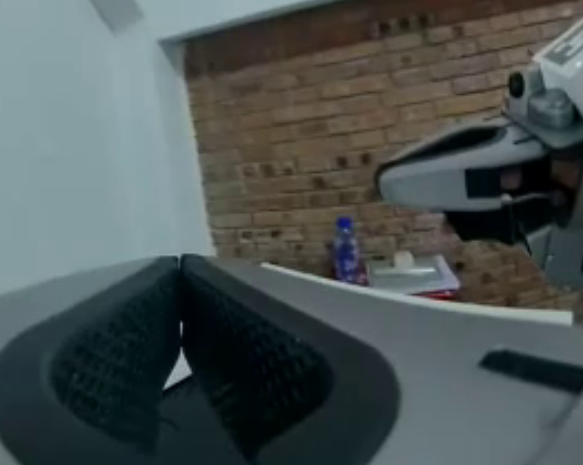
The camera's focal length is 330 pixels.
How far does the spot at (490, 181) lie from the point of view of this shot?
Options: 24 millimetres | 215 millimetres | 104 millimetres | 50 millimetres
215 millimetres
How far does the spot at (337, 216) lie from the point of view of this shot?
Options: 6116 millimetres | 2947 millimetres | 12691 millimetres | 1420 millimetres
1420 millimetres
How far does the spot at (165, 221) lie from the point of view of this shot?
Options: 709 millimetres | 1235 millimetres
1235 millimetres
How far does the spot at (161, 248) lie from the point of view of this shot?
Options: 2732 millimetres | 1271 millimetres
1271 millimetres
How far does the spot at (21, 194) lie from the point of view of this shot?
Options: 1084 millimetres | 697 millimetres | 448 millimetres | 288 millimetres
697 millimetres
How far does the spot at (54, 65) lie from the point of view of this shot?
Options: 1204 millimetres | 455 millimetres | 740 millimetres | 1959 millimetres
740 millimetres
